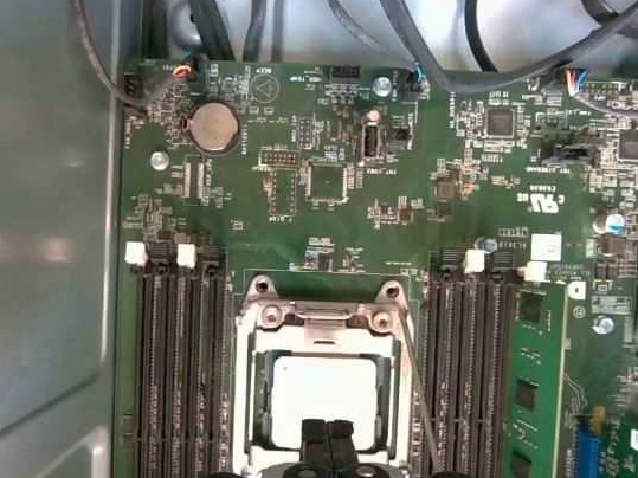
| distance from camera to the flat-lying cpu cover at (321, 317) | 19.5 cm. |
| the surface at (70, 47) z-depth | 16.0 cm. |
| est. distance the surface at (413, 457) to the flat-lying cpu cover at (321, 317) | 7.3 cm. |
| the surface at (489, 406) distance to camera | 20.0 cm. |
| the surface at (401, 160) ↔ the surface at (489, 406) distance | 11.2 cm. |
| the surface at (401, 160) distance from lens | 20.5 cm. |
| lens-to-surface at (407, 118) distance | 20.6 cm. |
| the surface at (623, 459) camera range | 18.0 cm. |
